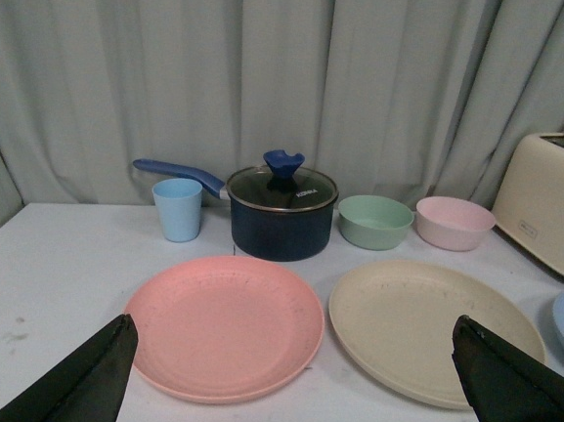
Is 50 cm more than the distance from the fingertips to the pink plate at (223, 325)?
=> Yes.
